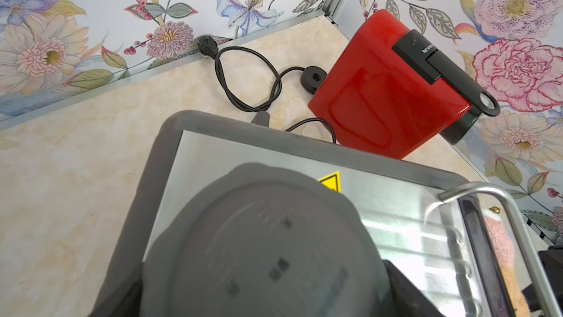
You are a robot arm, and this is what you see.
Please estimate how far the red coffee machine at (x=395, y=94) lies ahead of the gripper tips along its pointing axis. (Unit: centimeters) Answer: 30.8
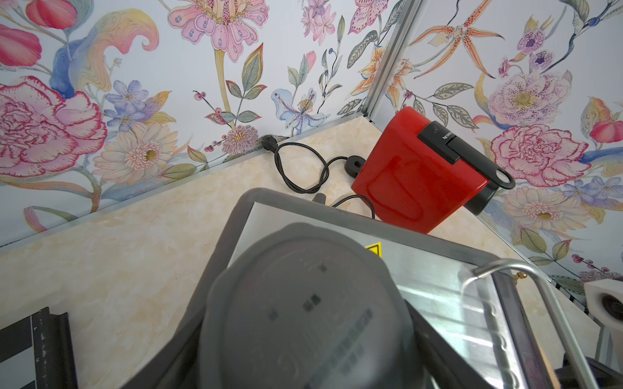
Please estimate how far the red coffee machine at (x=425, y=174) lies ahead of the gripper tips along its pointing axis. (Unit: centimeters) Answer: 29.0
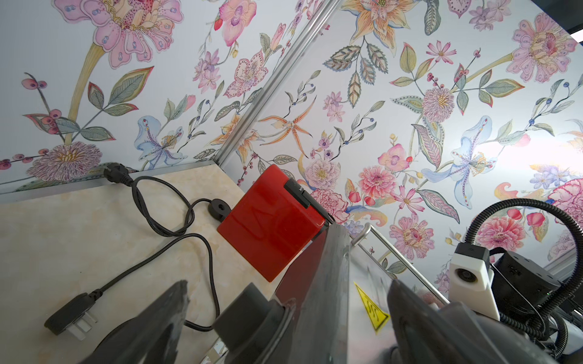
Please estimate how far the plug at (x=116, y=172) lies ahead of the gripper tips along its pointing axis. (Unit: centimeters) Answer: 28.2
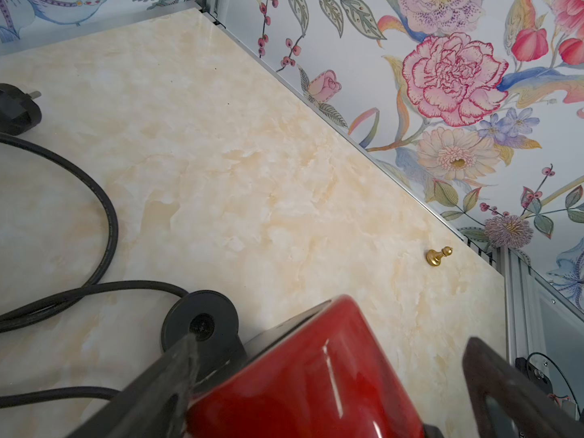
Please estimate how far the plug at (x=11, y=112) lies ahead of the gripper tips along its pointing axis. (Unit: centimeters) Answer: 17.3
